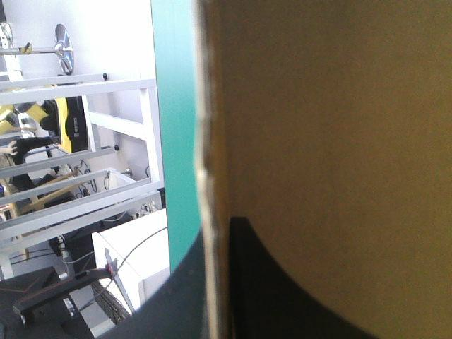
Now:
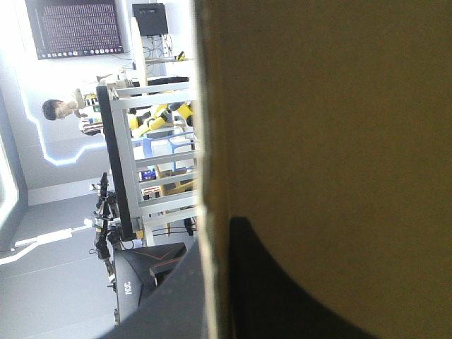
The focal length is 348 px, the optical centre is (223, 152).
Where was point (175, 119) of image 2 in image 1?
[22, 122]
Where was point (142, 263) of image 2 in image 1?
[2, 300]
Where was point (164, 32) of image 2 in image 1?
[3, 20]
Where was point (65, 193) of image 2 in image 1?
out of view
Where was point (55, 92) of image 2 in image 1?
out of view
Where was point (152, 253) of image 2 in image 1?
[13, 286]
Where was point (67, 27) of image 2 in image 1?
out of view
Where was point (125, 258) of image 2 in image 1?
out of view
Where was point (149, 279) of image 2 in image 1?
[13, 318]
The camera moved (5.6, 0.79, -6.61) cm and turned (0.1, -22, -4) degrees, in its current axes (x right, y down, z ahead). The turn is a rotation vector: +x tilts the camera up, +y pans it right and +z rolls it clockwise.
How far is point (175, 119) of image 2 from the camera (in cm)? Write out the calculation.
Same point in image 1: (22, 122)
Lens distortion: small
Corrected for the turn = (22, 122) rotated by (-0.1, 22, 4) degrees = (176, 118)
Shift in x = 176 - 175 = 1 px, too small to triangulate
Depth by eye ≈ 374.9 cm
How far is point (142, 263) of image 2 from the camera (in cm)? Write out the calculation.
Same point in image 1: (2, 300)
Lens distortion: small
Corrected for the turn = (2, 300) rotated by (-0.1, 22, 4) degrees = (151, 270)
Shift in x = 151 - 142 = 9 px, too small to triangulate
Depth by eye ≈ 154.4 cm
